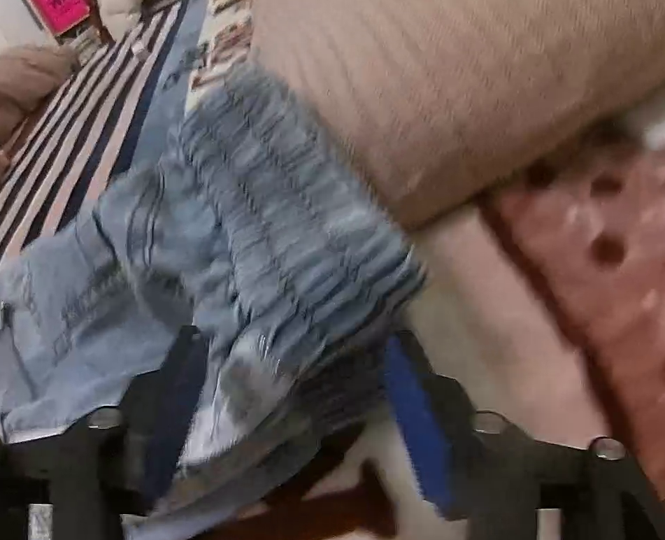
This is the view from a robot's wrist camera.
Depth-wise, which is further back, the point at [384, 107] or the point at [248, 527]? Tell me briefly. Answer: Looks like the point at [384, 107].
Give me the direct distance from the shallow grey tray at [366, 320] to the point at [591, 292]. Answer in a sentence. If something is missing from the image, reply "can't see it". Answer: can't see it
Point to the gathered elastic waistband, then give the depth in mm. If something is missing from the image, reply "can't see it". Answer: [293, 214], 159 mm
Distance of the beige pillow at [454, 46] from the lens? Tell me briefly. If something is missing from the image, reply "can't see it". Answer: 176 mm.
